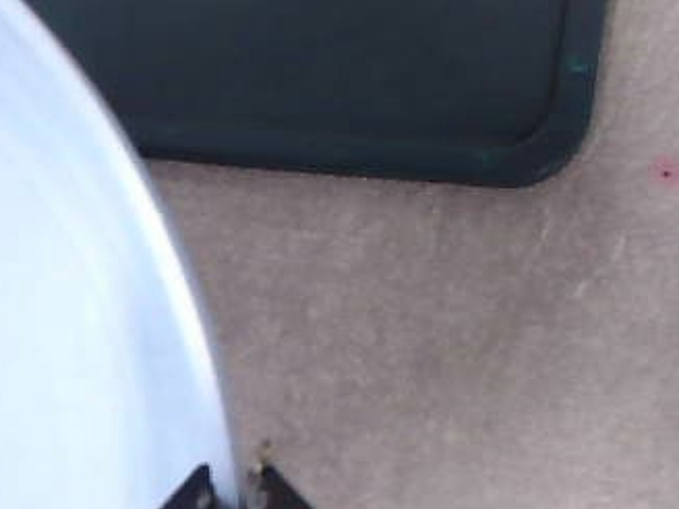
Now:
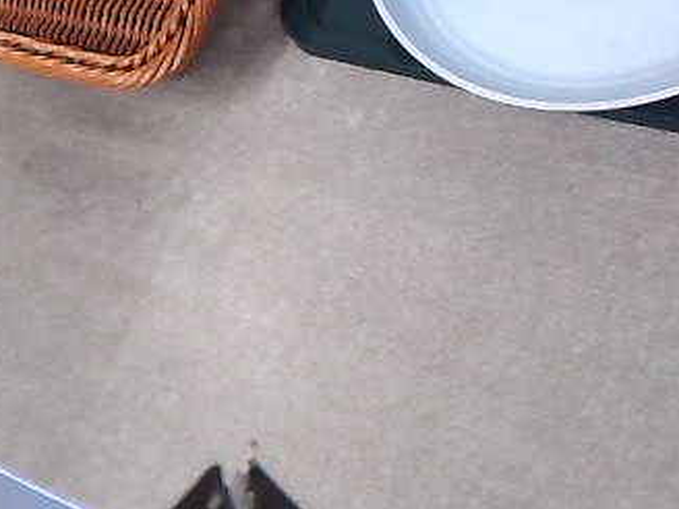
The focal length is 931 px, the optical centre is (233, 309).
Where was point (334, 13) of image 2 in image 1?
out of view
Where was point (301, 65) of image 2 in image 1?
out of view
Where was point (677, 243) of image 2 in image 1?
[350, 305]
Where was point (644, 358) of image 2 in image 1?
[335, 450]
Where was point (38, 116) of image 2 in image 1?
out of view
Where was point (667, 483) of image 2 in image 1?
out of view
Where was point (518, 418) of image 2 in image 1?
out of view
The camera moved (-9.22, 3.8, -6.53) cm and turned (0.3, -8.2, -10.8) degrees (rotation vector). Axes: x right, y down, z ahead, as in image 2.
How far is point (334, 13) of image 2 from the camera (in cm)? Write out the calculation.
Match in image 1: out of view, so can't triangulate
Depth ≈ 44.3 cm
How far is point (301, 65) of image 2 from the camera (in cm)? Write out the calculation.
Match in image 1: out of view, so can't triangulate
Depth ≈ 44.7 cm
